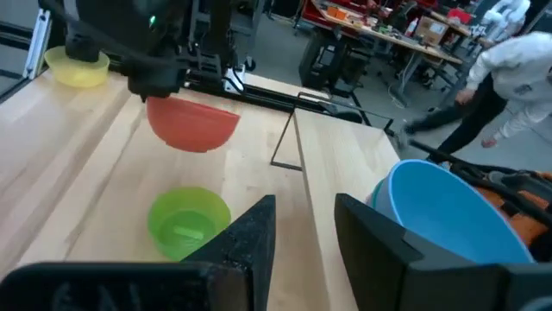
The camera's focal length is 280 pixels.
[request] How should I move, left or right, to get my gripper in line with the bowl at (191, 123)?
a: right
b: left
[reply] b
[request] Is the gripper going to be short of the bowl even after moving 10 cm in the direction it points?
a: Yes
b: No
[reply] a
